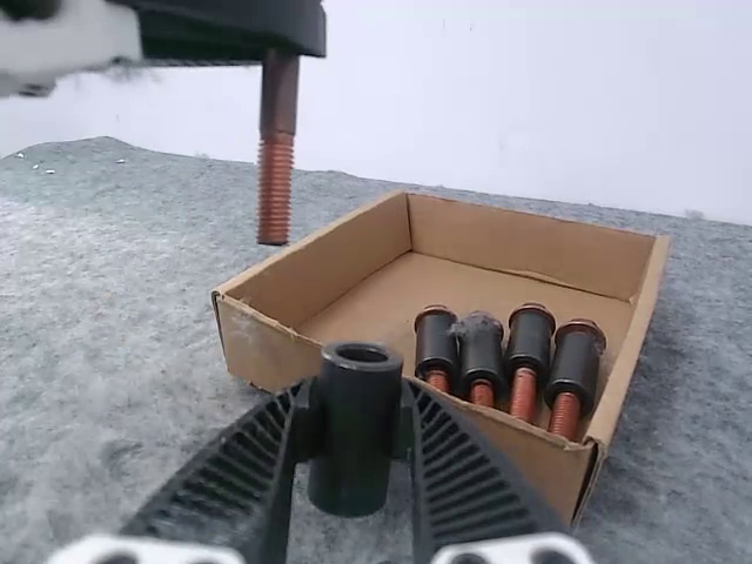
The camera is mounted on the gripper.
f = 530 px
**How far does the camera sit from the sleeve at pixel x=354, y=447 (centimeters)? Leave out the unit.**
11.1

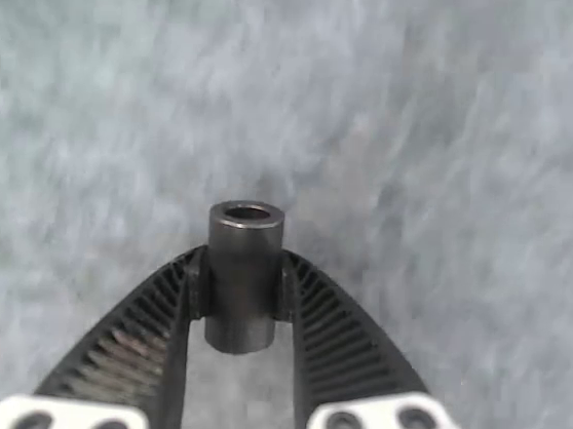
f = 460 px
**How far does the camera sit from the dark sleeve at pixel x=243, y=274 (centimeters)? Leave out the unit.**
10.8

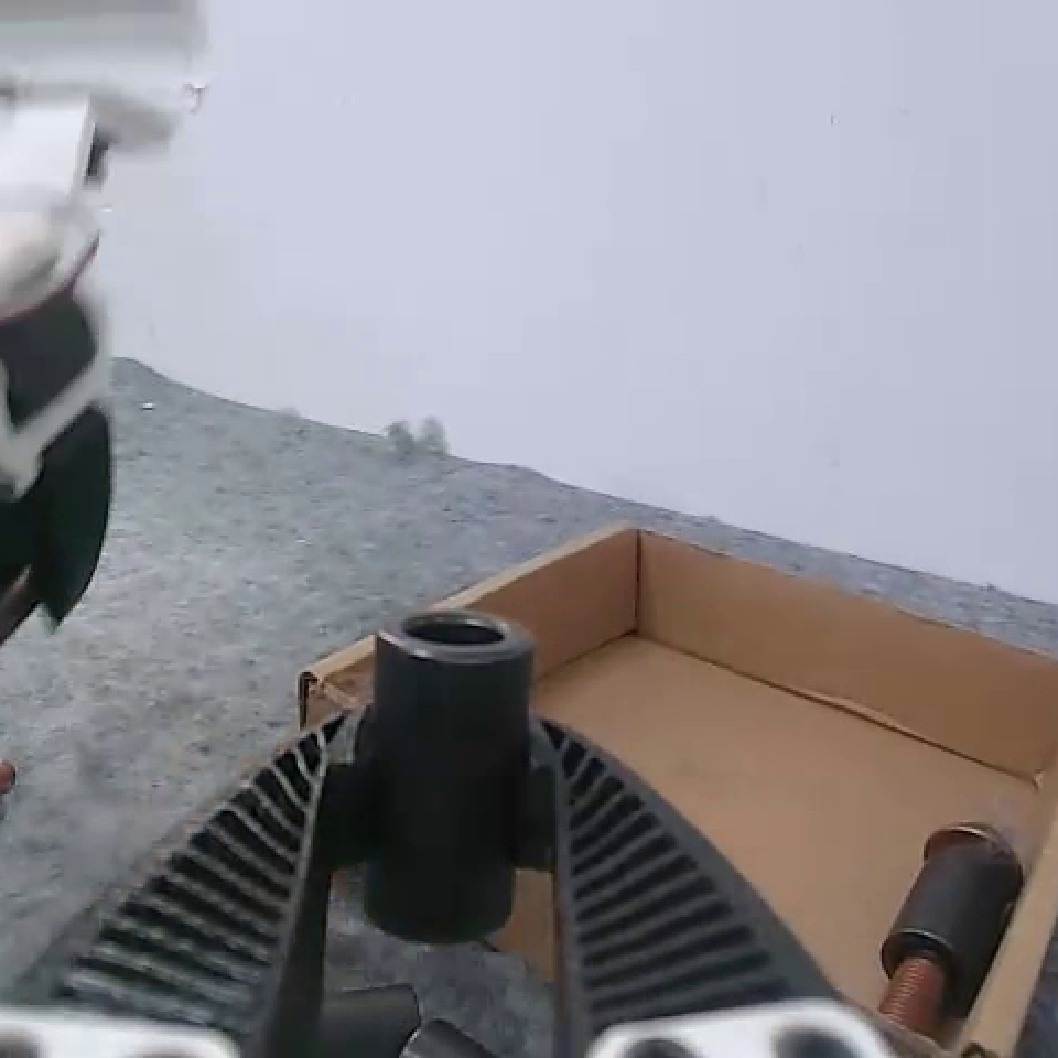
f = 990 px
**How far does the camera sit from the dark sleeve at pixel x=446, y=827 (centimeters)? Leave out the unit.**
11.0

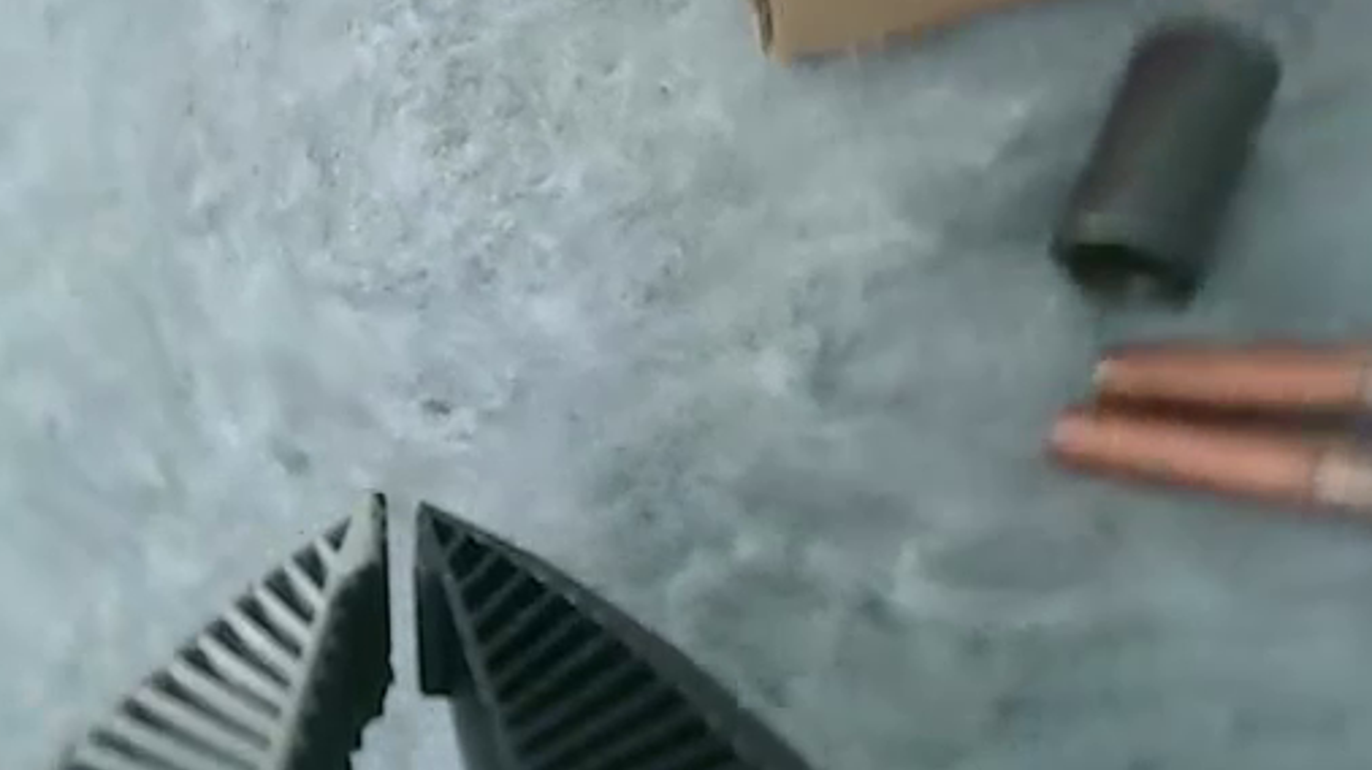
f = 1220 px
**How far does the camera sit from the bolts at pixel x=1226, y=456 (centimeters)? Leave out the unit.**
13.7

